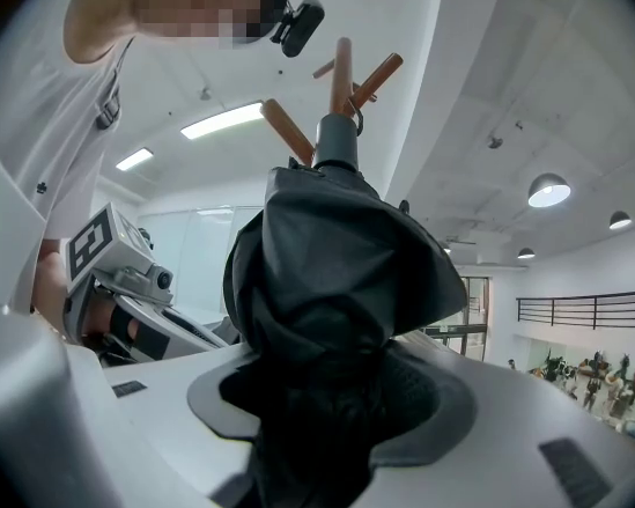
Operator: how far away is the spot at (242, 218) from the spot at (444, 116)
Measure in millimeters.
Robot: 3017 millimeters.
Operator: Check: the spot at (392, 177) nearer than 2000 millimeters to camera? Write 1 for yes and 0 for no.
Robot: 1
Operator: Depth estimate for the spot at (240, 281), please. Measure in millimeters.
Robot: 79 millimeters.
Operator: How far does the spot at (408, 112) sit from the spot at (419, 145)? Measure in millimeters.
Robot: 231 millimeters.
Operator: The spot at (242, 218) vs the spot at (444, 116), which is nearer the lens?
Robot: The spot at (444, 116).
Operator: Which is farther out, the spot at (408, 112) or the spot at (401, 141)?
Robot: The spot at (401, 141).
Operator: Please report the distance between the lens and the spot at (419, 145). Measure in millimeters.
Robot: 926 millimeters.
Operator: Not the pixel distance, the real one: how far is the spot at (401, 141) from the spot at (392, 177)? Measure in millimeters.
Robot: 339 millimeters.
